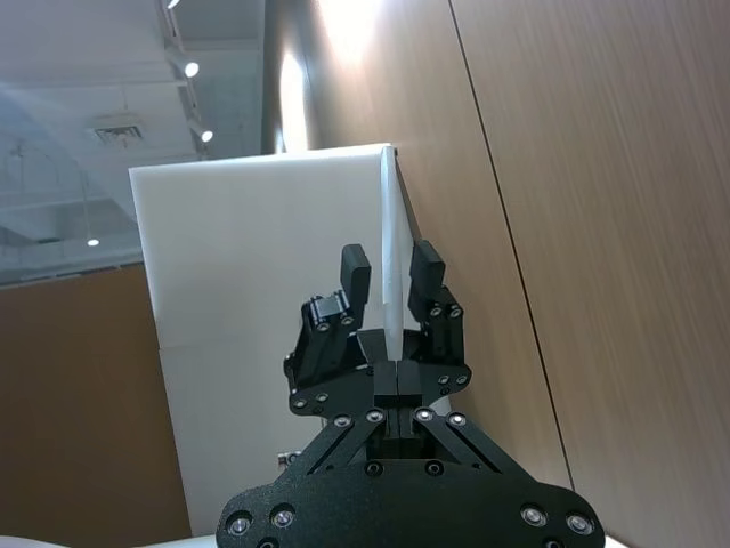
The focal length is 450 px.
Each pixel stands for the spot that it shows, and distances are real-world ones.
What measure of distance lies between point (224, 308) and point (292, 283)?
12.7 centimetres

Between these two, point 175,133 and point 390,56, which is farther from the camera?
point 175,133

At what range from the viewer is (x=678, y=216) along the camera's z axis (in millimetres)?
371

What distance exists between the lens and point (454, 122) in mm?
693

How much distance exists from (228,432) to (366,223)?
17.68 inches

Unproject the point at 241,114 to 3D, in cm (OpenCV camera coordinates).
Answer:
(-113.9, -143.9, 403.4)

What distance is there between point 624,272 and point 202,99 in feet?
12.851

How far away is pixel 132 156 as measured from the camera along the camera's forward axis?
402.9 cm

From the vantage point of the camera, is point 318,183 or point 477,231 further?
point 318,183

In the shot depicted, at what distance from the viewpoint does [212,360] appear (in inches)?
30.06

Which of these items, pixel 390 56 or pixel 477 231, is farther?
pixel 390 56

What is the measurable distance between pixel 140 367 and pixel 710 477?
77.7 centimetres

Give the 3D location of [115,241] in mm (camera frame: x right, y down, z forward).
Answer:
(-2641, -342, 4676)

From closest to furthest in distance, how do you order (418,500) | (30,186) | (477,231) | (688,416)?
(418,500)
(688,416)
(477,231)
(30,186)

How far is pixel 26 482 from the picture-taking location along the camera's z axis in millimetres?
702

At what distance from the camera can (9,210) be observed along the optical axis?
13.425 ft

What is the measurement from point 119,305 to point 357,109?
726 mm

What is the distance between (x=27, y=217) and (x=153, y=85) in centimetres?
205.3

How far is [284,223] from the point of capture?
82.2 centimetres

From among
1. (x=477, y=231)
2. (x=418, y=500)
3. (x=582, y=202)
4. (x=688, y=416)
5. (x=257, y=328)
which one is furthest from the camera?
(x=257, y=328)

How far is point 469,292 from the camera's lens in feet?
2.463

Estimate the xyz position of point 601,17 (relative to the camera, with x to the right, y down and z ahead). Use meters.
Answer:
(0.214, -0.234, 0.406)

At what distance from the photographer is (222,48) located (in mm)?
3294
